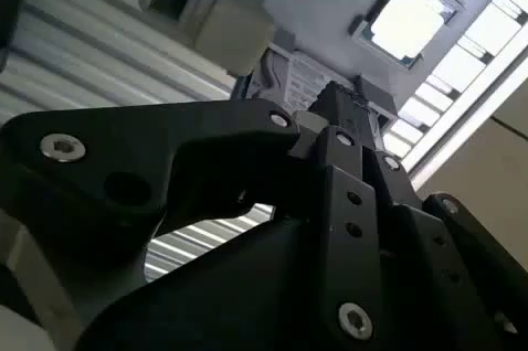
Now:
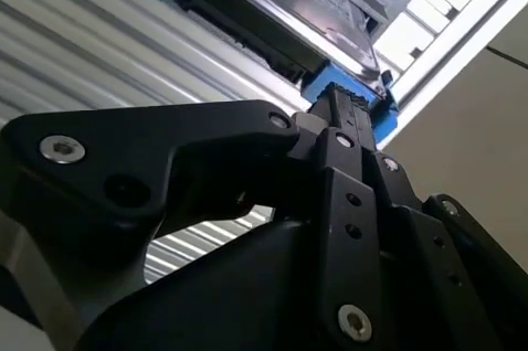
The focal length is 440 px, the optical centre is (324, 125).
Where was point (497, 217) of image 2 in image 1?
[519, 222]
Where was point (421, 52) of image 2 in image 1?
[429, 127]
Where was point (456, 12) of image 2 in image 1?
[459, 94]
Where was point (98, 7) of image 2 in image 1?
hidden
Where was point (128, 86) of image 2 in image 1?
hidden
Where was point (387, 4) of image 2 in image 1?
[395, 95]
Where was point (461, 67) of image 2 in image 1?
[466, 138]
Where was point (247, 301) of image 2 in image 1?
on the gripper
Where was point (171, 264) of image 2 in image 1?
hidden
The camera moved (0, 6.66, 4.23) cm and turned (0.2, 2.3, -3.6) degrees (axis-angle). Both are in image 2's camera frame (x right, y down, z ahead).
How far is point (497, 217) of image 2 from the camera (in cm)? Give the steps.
Match in image 1: (519, 222)
Lens distortion: small
Without the rotation = (519, 222) rotated by (-0.2, -2.3, 3.6) degrees = (492, 233)
Disparity in y = 233 - 217 = 16 px
Pixels from centre = 233 - 125 = 108 px
Depth = (focal length × move down - pixels from centre × move ahead) / disparity = (440 × 6.66 - 108 × 4.23) / 16 = (2930.4 - 456.84) / 16 = 2473.56 / 16 = 154.6 cm
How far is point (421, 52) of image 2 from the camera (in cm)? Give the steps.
Match in image 1: (429, 127)
Lens distortion: small
Without the rotation = (429, 127) rotated by (-0.2, -2.3, 3.6) degrees = (410, 134)
Disparity in y = 134 - 52 = 82 px
Pixels from centre = 134 - 125 = 9 px
Depth = (focal length × move down - pixels from centre × move ahead) / disparity = (440 × 6.66 - 9 × 4.23) / 82 = (2930.4 - 38.07) / 82 = 2892.33 / 82 = 35.3 cm
